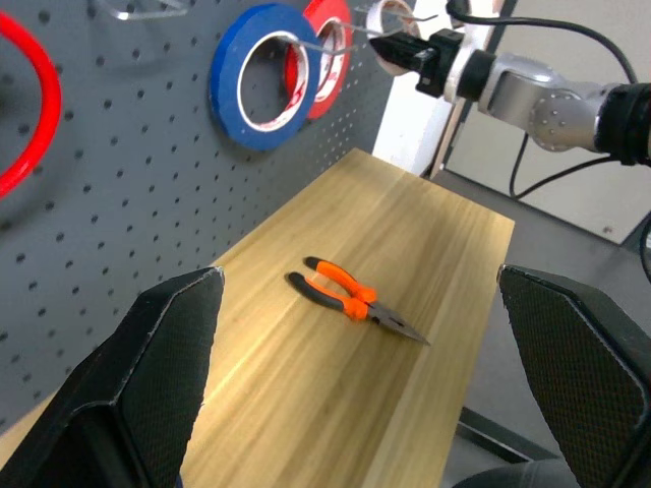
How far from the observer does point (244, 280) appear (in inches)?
16.65

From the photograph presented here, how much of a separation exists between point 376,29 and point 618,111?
0.252 metres

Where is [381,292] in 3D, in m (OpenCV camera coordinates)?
(0.065, 0.053, 0.453)

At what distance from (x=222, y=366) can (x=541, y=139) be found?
0.364 m

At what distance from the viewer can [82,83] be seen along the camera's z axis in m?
0.218

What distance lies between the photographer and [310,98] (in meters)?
0.371

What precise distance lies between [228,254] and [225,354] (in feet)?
0.412

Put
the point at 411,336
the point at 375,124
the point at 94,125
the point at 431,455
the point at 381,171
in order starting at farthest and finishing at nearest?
the point at 375,124 > the point at 381,171 > the point at 411,336 > the point at 431,455 > the point at 94,125

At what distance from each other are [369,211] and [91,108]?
39.3cm

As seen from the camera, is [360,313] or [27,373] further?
[360,313]

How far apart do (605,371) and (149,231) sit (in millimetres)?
319

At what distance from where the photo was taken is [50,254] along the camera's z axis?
0.253 m

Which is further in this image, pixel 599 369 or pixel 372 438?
pixel 372 438

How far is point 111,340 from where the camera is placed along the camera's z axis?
0.066 meters

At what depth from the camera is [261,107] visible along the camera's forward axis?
37.7 centimetres

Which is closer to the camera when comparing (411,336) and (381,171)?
(411,336)

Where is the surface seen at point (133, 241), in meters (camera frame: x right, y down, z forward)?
(-0.147, -0.003, 0.312)

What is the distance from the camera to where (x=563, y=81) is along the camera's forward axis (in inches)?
14.49

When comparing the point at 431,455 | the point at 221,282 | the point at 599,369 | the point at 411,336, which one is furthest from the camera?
the point at 411,336

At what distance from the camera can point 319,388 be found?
35.0 centimetres

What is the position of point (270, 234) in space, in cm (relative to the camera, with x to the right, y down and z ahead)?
(-6.4, -1.4, 48.4)

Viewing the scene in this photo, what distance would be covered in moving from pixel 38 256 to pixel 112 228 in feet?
0.169

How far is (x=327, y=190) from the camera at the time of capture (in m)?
0.582
